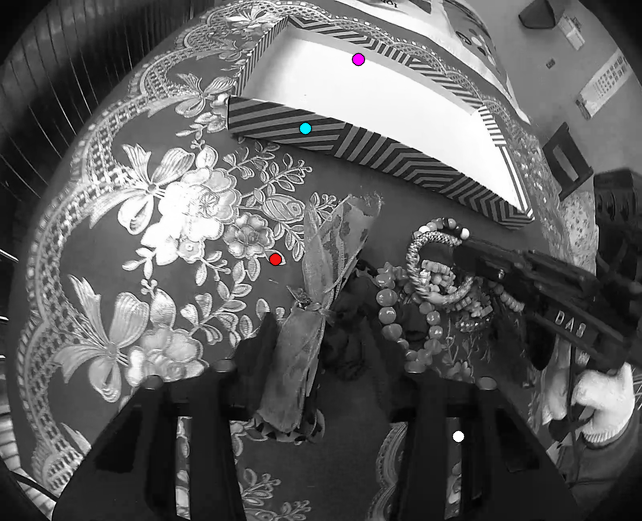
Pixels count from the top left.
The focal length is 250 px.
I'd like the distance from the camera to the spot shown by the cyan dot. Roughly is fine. 0.15 meters.
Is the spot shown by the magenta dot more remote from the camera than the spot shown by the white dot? Yes.
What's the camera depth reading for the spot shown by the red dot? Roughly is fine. 0.14 meters.
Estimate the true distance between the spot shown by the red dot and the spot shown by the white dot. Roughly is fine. 0.20 meters.
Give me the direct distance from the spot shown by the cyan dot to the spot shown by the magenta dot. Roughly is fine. 0.22 meters.
